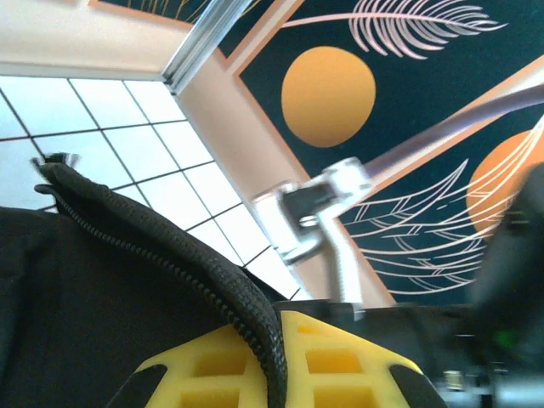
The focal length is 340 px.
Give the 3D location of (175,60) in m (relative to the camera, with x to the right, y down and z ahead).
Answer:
(-0.201, -0.308, 0.709)

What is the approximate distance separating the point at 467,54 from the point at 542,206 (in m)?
0.49

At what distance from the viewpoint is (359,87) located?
581 millimetres

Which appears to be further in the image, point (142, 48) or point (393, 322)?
point (142, 48)

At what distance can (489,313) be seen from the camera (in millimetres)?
131

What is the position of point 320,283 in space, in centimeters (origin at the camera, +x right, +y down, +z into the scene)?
(10.7, 16.6, 72.2)

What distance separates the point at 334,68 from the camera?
59.2cm

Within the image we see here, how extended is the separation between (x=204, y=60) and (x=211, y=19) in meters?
0.09

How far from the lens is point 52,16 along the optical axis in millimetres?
456

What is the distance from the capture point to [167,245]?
0.239ft

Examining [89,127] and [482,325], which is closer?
[482,325]

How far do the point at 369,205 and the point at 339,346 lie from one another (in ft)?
1.92

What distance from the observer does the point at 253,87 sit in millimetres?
677

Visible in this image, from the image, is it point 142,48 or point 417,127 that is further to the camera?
point 142,48

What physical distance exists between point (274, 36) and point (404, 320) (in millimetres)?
604

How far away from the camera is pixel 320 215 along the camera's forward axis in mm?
162

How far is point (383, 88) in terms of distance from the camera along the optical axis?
0.56m

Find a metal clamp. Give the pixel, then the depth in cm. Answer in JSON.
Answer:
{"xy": [319, 217], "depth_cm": 16.2}
